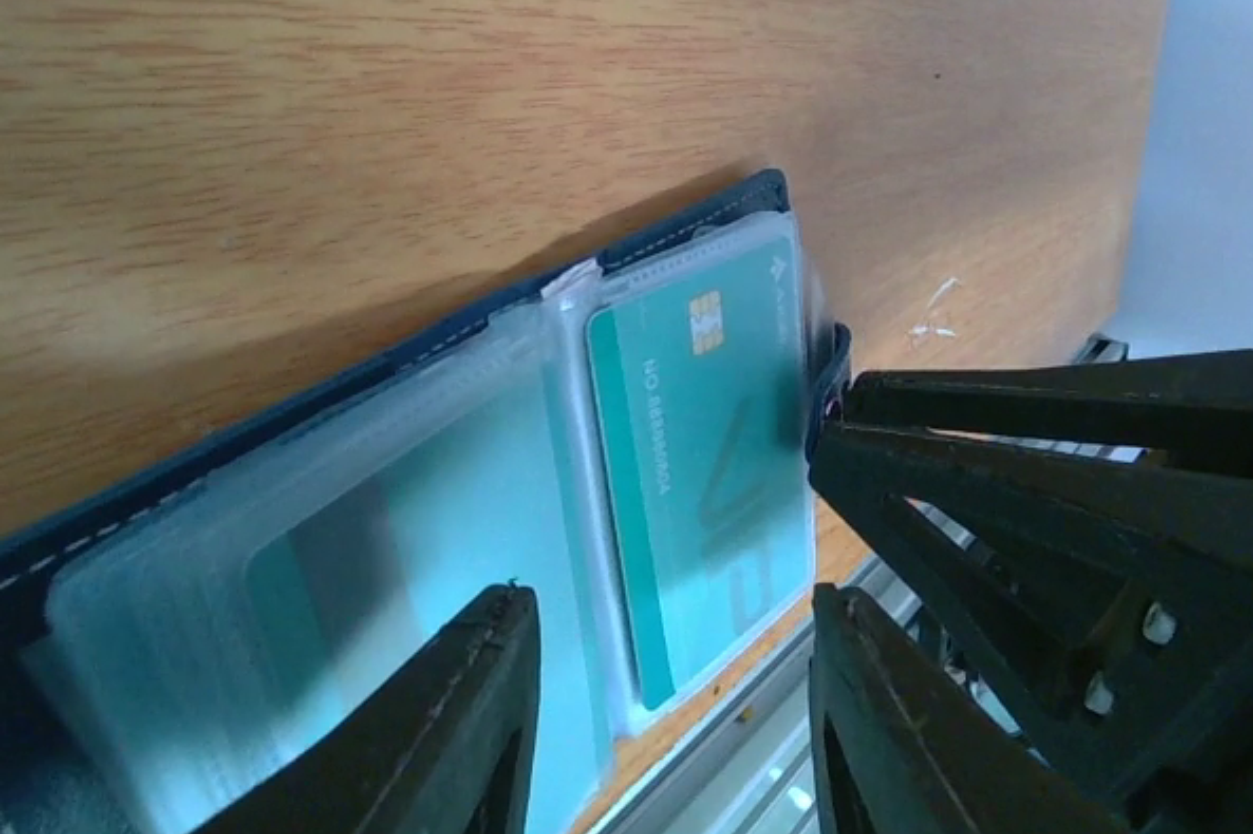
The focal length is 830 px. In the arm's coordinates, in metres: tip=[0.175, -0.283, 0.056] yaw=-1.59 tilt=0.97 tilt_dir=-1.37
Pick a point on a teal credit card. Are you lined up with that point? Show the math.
Teal credit card: at (698, 357)
Going straight down, the gripper lands at: (459, 536)
Gap right in the picture: about 0.054 m
Gap up in the picture: about 0.014 m
Picture right, in the arm's axes = (cos(yaw), sin(yaw)) = (cos(-1.59), sin(-1.59)) = (-0.019, -1.000)
Picture up, in the arm's axes = (-sin(yaw), cos(yaw)) = (1.000, -0.019)
Move = gap right * picture right + gap up * picture up = 0.054 * (-0.019, -1.000) + 0.014 * (1.000, -0.019) = (0.013, -0.054) m
Goal = tip + move = (0.175, -0.283) + (0.013, -0.054) = (0.188, -0.337) m
Distance to move = sqrt(0.013^2 + (-0.054)^2) = 0.056 m
Lined up (within 0.02 m)? 0.056 >= 0.02, so no
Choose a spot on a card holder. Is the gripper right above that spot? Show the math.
Card holder: at (269, 573)
Going straight down, the gripper lands at: (459, 536)
Gap right in the picture: about -0.027 m
Gap up in the picture: about 0.006 m (measured in the arm's xy plane; from this camera angle, the point appears below the landing spot)
Picture right, in the arm's axes = (cos(yaw), sin(yaw)) = (cos(-1.59), sin(-1.59)) = (-0.019, -1.000)
Picture up, in the arm's axes = (-sin(yaw), cos(yaw)) = (1.000, -0.019)
Move = gap right * picture right + gap up * picture up = -0.027 * (-0.019, -1.000) + 0.006 * (1.000, -0.019) = (0.007, 0.027) m
Goal = tip + move = (0.175, -0.283) + (0.007, 0.027) = (0.182, -0.256) m
Distance to move = sqrt(0.007^2 + 0.027^2) = 0.028 m
Lined up (within 0.02 m)? 0.028 >= 0.02, so no
